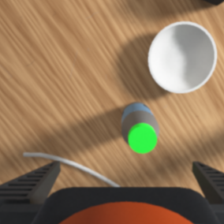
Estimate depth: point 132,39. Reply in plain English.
The range from the camera to point 132,39 is 334 mm.

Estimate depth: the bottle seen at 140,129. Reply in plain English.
The range from the camera to the bottle seen at 140,129 is 240 mm.

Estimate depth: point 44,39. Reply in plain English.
The range from the camera to point 44,39 is 340 mm.

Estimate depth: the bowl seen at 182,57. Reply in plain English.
The range from the camera to the bowl seen at 182,57 is 331 mm.

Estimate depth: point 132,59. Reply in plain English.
The range from the camera to point 132,59 is 339 mm.

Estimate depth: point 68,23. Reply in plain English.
The range from the camera to point 68,23 is 334 mm.

